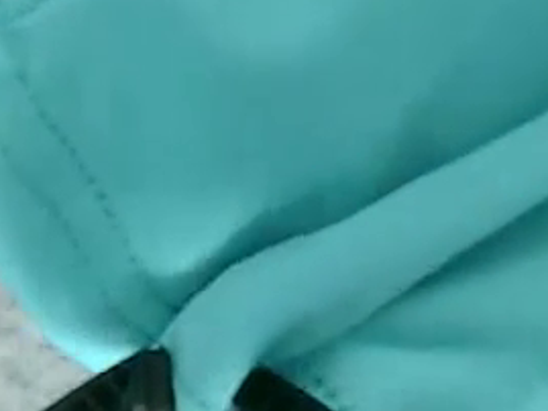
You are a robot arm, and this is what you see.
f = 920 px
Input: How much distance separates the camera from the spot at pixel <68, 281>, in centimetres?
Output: 11.9
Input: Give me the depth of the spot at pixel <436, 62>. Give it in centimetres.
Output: 11.4
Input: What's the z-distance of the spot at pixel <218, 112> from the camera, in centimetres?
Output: 11.3
